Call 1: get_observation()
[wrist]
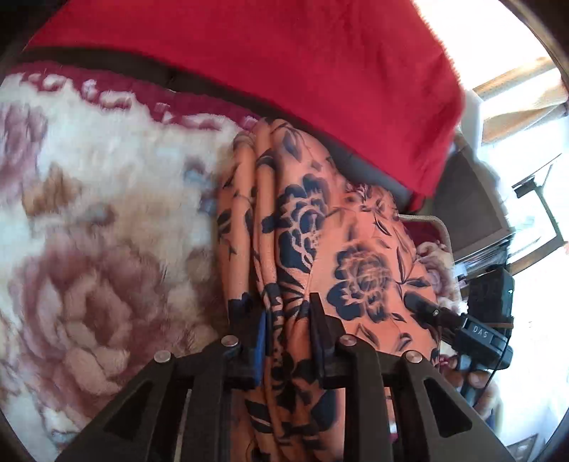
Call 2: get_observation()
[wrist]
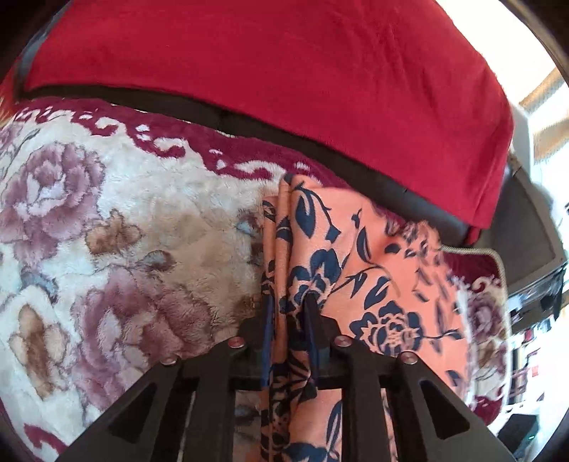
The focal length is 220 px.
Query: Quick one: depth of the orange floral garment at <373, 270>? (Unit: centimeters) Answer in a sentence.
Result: From the lens, the orange floral garment at <373, 270> is about 17.1 cm away.
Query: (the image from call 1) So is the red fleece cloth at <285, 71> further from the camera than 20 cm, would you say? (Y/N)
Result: Y
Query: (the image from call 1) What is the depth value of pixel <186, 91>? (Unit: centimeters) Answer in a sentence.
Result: The picture puts pixel <186, 91> at a depth of 22.8 cm.
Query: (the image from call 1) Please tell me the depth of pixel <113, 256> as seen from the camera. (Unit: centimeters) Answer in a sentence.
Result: The z-distance from the camera to pixel <113, 256> is 10.5 cm.
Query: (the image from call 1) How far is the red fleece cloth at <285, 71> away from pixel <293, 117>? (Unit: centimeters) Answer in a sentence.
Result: The straight-line distance between the red fleece cloth at <285, 71> and pixel <293, 117> is 7.9 cm.
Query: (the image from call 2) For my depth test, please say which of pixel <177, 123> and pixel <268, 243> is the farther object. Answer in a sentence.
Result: As for pixel <177, 123> and pixel <268, 243>, the farther away is pixel <177, 123>.
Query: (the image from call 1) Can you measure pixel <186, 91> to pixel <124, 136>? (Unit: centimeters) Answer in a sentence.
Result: Pixel <186, 91> and pixel <124, 136> are 15.3 cm apart.
